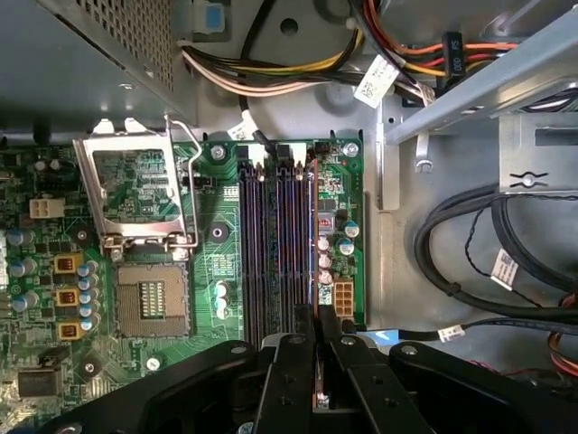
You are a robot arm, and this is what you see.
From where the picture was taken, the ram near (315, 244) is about 190 millimetres away.
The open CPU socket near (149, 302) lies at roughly 197 millimetres from the camera.
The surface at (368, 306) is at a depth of 210 millimetres.
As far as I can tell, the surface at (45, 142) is 199 millimetres from the camera.
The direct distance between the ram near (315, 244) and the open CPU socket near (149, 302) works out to 97 millimetres.
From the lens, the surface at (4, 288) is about 196 millimetres away.
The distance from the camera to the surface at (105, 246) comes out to 191 millimetres.
